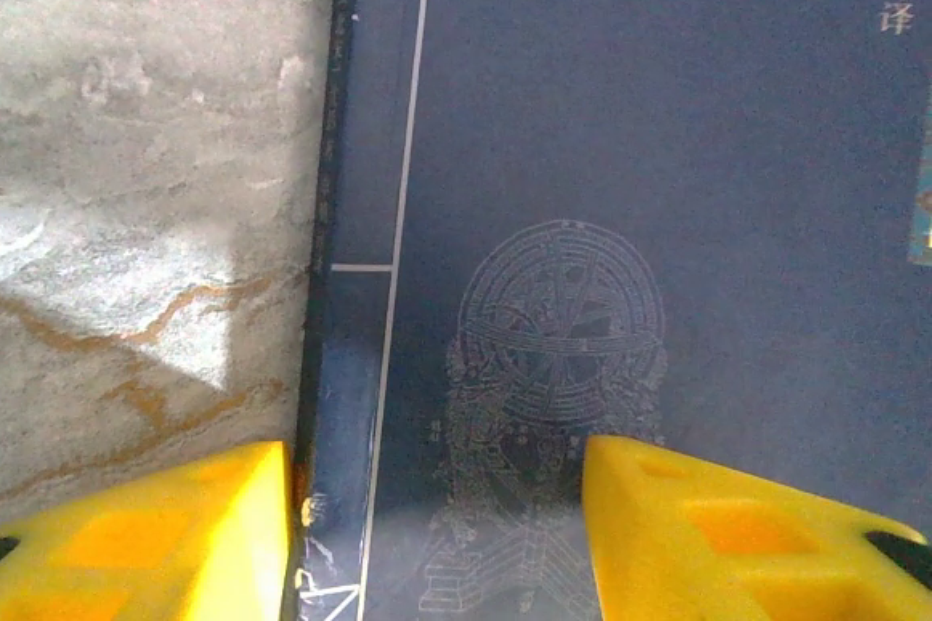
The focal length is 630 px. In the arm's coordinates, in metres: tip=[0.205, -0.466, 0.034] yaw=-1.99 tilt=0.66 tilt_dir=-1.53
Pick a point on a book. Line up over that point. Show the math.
Book: at (623, 204)
Where the gripper would land: (429, 469)
Gap right in the image ≈ 0.031 m
Gap up in the image ≈ 0.039 m
Image right, in the arm's axes = (cos(yaw), sin(yaw)) = (cos(-1.99), sin(-1.99)) = (-0.407, -0.913)
Image up, in the arm's axes = (-sin(yaw), cos(yaw)) = (0.913, -0.407)
Move = gap right × image right + gap up × image up = 0.031 × (-0.407, -0.913) + 0.039 × (0.913, -0.407) = (0.023, -0.044) m
Goal = tip + move = (0.205, -0.466) + (0.023, -0.044) = (0.228, -0.510) m
Distance to move = √(0.023² + (-0.044)²) = 0.050 m
Lined up already (within 0.02 m)? 0.050 ≥ 0.02, so no
